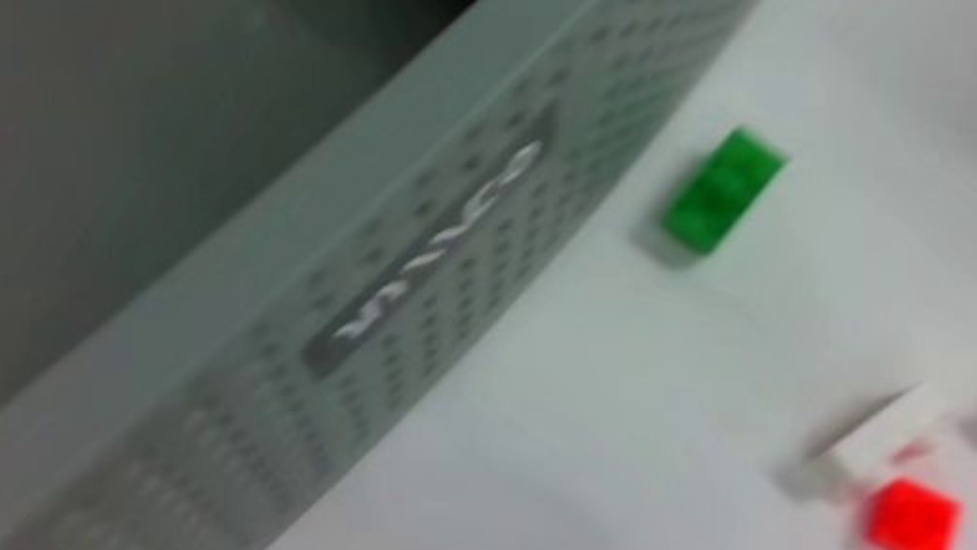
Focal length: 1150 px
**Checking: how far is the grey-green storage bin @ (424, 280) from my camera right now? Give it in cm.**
19.7 cm

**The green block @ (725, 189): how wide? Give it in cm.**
1.6 cm

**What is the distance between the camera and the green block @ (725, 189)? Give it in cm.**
29.8 cm

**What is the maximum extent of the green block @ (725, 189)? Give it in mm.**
34 mm

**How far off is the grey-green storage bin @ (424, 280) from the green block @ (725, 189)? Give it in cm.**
12.6 cm

